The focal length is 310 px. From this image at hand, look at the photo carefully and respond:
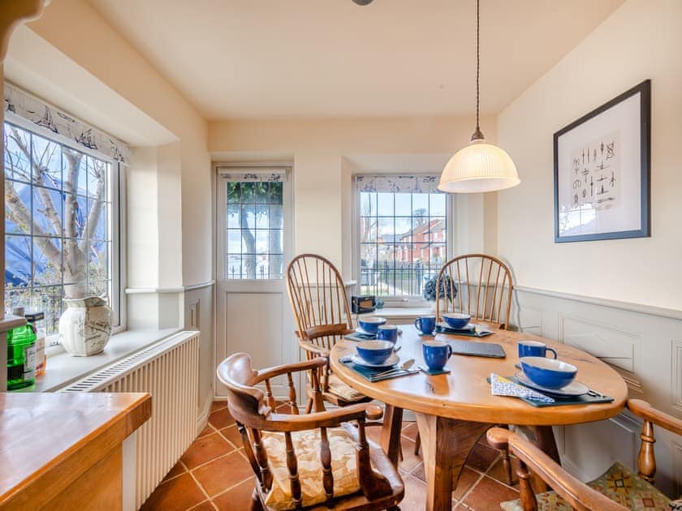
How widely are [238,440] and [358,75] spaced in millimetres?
2664

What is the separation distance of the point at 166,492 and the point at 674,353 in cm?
259

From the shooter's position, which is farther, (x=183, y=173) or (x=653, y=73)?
(x=183, y=173)

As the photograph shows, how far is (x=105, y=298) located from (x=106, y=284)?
9cm

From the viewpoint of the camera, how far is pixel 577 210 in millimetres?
1787

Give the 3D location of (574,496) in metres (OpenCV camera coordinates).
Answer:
(0.56, 0.58, 0.74)

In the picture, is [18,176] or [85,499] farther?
[18,176]

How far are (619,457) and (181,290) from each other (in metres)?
2.69

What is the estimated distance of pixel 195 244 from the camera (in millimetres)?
2439

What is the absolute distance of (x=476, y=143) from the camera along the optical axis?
1586 mm

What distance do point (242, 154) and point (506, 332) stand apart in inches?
97.4

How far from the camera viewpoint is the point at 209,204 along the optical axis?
273cm

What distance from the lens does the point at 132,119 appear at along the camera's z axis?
1879mm

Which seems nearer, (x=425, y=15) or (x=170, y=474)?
(x=425, y=15)

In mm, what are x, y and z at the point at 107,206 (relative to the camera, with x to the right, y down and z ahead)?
(-1551, -326, 2041)

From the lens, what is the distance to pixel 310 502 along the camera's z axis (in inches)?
38.5

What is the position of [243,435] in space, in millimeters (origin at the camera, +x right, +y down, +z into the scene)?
(-321, 591, 1009)

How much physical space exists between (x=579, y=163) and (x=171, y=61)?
2491 mm

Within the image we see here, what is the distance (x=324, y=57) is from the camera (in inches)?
72.4

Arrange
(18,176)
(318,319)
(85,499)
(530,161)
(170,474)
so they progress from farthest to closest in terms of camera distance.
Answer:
1. (318,319)
2. (530,161)
3. (170,474)
4. (18,176)
5. (85,499)

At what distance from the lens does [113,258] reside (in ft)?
6.79

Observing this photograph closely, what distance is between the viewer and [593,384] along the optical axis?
109 centimetres

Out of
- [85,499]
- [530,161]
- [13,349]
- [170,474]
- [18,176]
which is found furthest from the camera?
[530,161]
